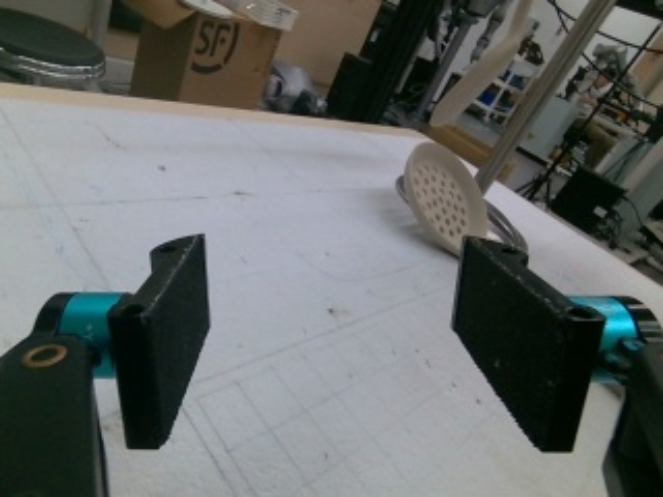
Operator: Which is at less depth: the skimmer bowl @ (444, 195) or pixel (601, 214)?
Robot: skimmer bowl @ (444, 195)
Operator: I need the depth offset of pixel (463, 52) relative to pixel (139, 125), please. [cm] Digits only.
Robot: 328.8
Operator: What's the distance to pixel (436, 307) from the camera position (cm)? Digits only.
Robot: 30.4
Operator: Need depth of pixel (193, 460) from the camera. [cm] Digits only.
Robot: 14.9
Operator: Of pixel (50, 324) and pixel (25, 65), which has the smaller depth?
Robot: pixel (50, 324)
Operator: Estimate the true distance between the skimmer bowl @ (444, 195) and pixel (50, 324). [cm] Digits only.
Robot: 37.4
